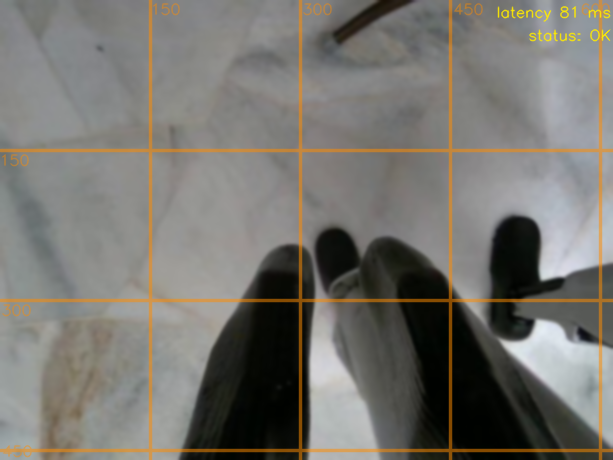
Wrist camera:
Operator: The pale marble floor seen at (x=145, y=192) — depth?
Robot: about 0.687 meters
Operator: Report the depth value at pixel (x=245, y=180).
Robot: about 0.671 meters
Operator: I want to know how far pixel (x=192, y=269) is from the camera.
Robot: about 0.686 meters
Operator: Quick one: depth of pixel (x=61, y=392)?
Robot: about 0.720 meters
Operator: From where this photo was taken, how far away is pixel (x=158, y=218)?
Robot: about 0.687 meters
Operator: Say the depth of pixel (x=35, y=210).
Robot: about 0.706 meters
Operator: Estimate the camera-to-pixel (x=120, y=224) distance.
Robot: about 0.693 meters
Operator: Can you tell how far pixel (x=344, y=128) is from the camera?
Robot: about 0.652 meters
